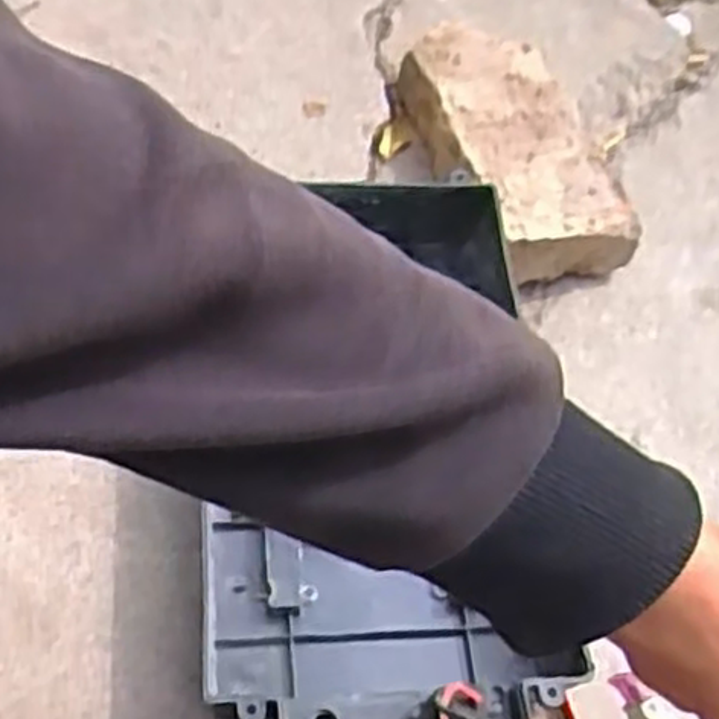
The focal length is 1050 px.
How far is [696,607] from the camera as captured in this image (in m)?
0.28

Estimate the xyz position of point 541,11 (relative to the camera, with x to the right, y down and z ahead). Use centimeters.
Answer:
(15.8, -30.2, 92.8)

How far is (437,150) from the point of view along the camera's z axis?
2.486 feet

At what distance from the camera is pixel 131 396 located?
0.710ft

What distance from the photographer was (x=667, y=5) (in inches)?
39.85

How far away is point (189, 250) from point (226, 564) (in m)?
0.39

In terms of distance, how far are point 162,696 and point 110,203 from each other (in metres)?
0.40

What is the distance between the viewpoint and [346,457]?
23.7cm

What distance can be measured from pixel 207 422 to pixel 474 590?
101mm

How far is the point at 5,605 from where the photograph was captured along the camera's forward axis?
0.56 meters

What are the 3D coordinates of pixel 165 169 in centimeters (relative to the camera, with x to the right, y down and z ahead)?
(-4.0, -3.9, 21.4)

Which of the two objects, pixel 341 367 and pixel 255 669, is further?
pixel 255 669

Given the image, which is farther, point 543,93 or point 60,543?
point 543,93

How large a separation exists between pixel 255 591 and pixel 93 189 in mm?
396

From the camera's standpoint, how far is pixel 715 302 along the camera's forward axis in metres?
0.75

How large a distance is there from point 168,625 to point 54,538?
3.32 inches

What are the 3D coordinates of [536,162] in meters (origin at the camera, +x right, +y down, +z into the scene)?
(0.122, -0.136, 0.735)

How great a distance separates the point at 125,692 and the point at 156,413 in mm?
376

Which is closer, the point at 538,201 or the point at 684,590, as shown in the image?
the point at 684,590

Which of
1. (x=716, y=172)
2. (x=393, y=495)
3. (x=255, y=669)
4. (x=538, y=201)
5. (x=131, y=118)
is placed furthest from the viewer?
(x=716, y=172)

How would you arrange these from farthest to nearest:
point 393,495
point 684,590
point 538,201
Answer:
1. point 538,201
2. point 684,590
3. point 393,495

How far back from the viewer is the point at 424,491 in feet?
0.80

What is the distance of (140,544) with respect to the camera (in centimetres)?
59.5
